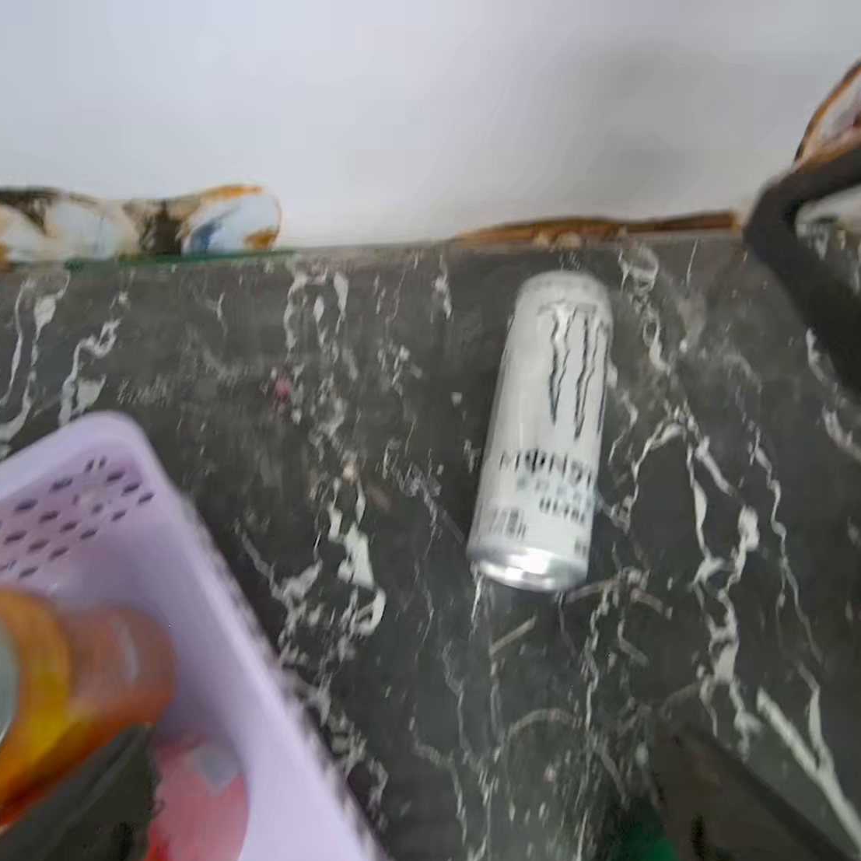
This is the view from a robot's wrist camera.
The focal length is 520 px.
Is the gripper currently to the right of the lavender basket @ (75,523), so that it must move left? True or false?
true
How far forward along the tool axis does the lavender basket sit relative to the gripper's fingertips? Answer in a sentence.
In the gripper's forward direction, the gap from the tips to the lavender basket measures 13.6 cm.
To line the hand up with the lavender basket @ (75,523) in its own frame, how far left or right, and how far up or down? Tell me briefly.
The gripper should go 15.3 cm left and 4.4 cm down.
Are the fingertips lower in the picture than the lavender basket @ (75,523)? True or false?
True.
